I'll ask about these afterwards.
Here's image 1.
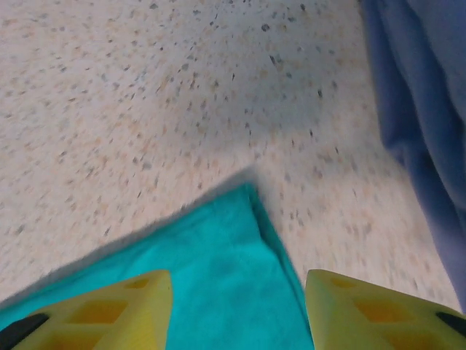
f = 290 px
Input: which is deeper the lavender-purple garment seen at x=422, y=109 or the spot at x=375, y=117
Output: the spot at x=375, y=117
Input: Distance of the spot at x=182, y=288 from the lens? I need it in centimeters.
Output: 15.3cm
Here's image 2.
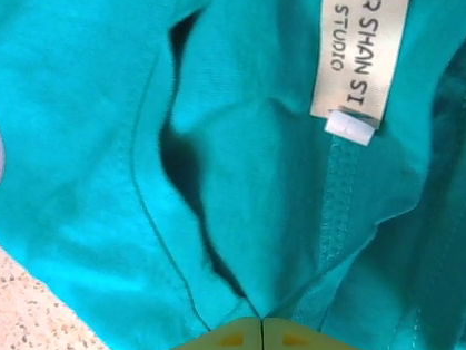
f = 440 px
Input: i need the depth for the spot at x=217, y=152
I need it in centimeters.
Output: 11.0cm
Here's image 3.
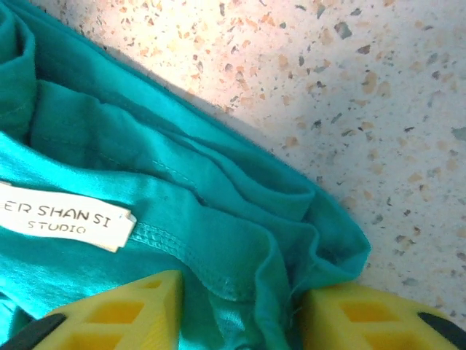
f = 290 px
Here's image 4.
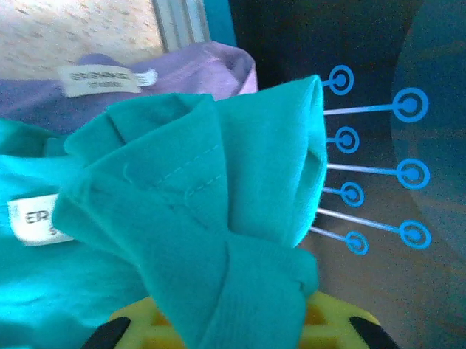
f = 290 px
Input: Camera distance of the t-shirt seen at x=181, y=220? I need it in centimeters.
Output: 7.0cm
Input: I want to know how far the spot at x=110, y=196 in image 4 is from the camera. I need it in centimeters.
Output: 6.9cm
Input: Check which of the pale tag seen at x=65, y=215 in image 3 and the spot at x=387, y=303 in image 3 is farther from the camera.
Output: the pale tag seen at x=65, y=215 in image 3
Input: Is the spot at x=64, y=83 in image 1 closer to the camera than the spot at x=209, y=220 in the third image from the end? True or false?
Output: false
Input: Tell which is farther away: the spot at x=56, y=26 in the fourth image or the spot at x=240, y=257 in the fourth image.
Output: the spot at x=56, y=26 in the fourth image
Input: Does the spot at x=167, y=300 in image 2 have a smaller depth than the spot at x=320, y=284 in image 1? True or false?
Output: false
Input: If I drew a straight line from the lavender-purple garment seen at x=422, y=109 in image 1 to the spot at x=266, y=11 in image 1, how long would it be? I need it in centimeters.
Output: 7.9cm
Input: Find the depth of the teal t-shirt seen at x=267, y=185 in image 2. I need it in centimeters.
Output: 10.5cm
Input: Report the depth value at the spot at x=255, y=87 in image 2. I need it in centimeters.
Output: 10.1cm
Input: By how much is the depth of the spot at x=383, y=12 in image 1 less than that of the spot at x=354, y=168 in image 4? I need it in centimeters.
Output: 7.8cm
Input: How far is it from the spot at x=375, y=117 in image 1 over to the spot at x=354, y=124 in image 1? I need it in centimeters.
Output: 0.9cm
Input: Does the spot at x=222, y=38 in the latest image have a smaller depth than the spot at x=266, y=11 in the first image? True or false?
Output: false
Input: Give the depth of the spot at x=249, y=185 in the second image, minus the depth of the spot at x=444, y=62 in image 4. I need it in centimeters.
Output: -2.1cm
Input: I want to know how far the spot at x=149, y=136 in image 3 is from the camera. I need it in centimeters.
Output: 9.0cm
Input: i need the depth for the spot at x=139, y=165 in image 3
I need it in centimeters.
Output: 9.3cm
